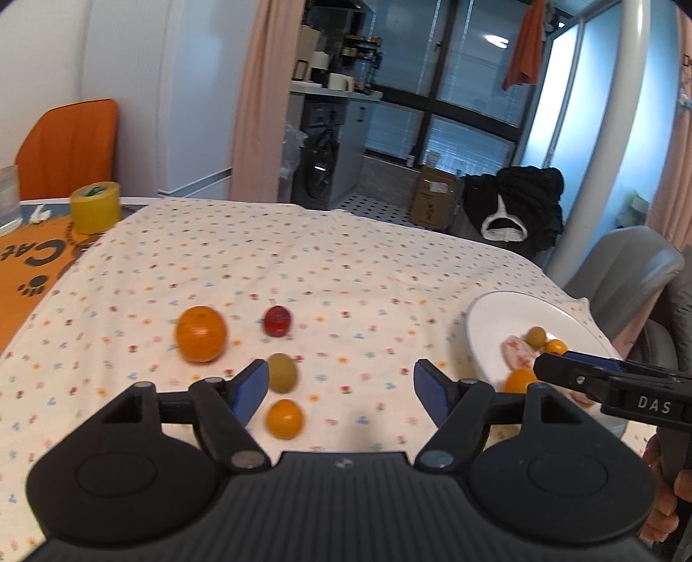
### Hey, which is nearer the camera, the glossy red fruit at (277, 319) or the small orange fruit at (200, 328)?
the small orange fruit

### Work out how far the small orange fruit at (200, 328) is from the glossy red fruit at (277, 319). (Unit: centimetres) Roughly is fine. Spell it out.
seven centimetres

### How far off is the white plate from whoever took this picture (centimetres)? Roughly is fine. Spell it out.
thirty-one centimetres

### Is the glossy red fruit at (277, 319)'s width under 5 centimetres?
yep

